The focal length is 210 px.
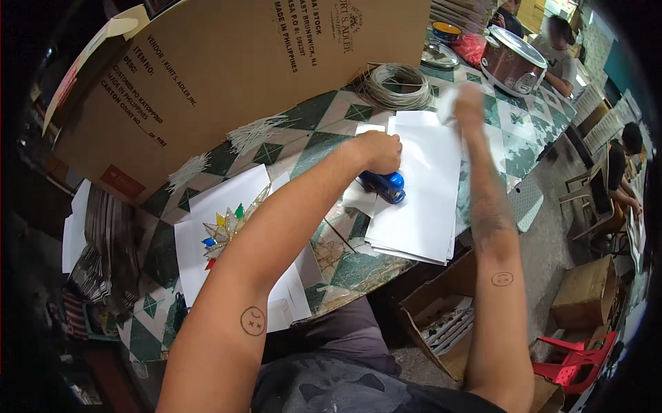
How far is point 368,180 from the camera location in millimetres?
436

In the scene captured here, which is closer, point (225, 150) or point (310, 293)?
point (310, 293)

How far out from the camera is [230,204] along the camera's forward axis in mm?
441

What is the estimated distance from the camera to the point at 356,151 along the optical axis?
31.6 cm

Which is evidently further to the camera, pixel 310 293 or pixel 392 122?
pixel 392 122

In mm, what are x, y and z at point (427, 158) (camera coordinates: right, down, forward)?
(204, -97, 438)

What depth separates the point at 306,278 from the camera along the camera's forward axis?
0.38 meters

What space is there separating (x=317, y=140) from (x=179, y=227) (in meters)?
0.41

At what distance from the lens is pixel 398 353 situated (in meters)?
0.87

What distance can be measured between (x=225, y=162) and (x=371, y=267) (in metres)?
0.44

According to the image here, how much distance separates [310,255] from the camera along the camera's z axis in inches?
14.78

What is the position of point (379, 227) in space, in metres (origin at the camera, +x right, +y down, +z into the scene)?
(0.081, 0.049, 0.398)

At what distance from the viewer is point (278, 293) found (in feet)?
1.22

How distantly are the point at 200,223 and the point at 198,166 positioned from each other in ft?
0.59

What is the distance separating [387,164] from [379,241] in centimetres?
14.5

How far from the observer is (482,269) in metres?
0.28

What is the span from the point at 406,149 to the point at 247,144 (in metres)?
0.39

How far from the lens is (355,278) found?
373mm

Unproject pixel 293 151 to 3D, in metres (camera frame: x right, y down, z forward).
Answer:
(-0.104, -0.120, 0.492)

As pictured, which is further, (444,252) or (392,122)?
(392,122)

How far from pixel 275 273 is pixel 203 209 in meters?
0.34
